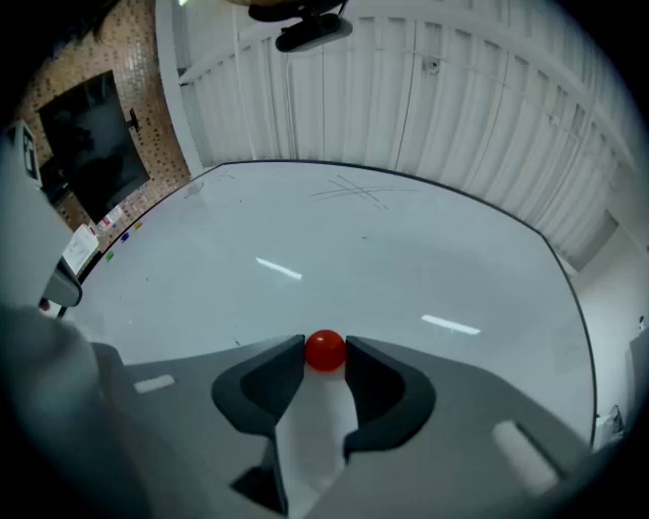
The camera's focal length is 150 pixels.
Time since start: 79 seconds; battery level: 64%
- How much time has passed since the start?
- 79 seconds have passed since the start.
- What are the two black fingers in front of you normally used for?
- They are normally used for gripping and holding objects.
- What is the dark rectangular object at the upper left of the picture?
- A black screen
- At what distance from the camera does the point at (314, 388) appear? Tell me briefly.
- Roughly 8.0 cm from the viewpoint.
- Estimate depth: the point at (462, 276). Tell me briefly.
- The camera is 13.6 cm from the point at (462, 276).
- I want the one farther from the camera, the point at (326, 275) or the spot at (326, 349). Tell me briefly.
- The point at (326, 275), it's more distant.
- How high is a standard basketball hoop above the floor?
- About 3.05 metres (10 feet)
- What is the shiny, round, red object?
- It looks like a small red ball.
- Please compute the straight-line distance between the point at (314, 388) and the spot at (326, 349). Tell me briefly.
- It's about 2.7 cm.
